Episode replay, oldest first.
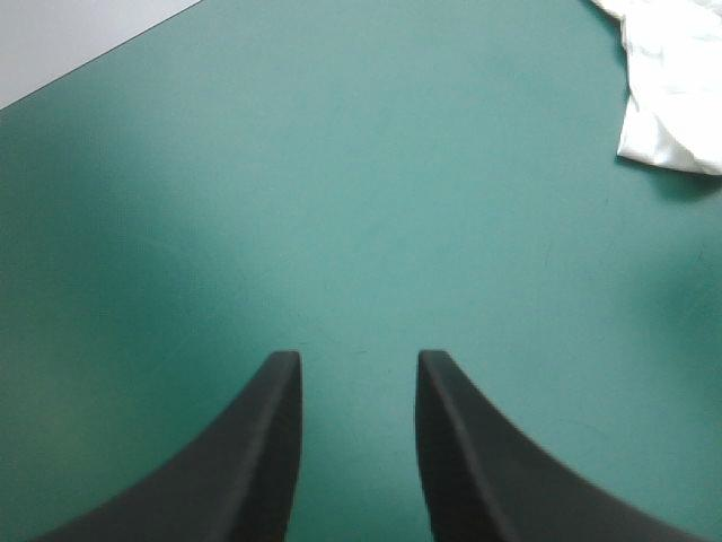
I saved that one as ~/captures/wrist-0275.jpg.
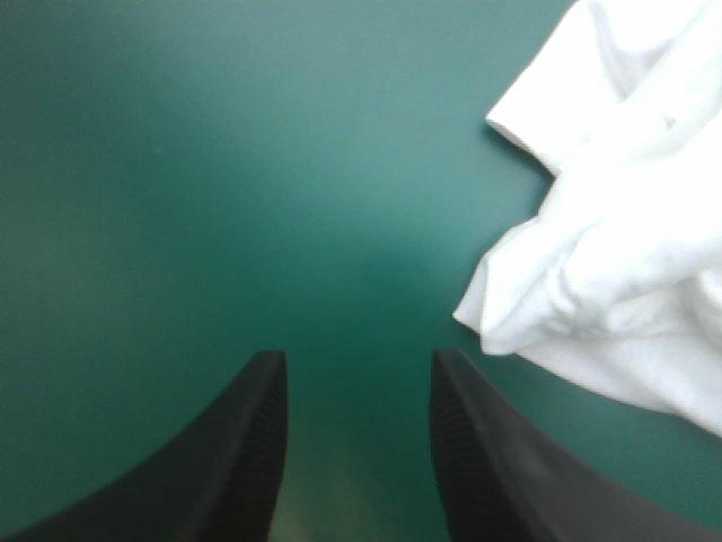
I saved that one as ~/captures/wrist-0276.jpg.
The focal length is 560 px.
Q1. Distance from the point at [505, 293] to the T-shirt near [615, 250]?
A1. 3.4 centimeters.

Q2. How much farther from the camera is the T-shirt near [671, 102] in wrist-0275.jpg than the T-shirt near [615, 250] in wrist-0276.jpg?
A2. 32.8 centimeters.

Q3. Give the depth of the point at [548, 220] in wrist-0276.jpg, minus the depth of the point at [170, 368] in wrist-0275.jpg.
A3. -25.2 centimeters.

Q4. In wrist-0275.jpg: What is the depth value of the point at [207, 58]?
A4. 56.7 centimeters.

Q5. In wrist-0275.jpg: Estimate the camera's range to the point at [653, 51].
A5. 50.8 centimeters.

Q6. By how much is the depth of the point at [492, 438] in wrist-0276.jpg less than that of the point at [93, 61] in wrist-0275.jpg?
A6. 50.0 centimeters.

